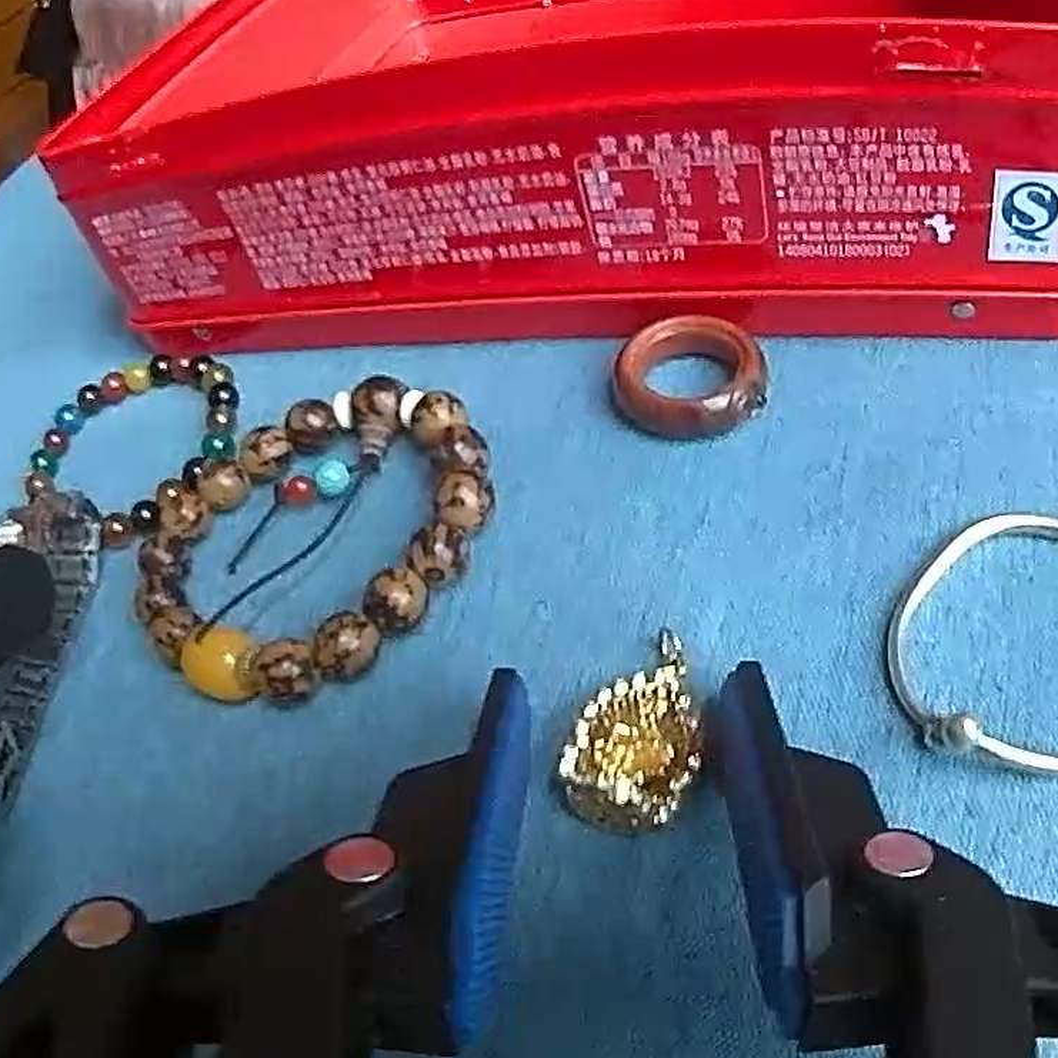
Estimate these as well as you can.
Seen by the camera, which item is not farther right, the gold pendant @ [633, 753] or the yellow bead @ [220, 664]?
the yellow bead
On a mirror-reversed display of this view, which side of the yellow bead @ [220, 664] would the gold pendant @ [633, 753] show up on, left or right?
left
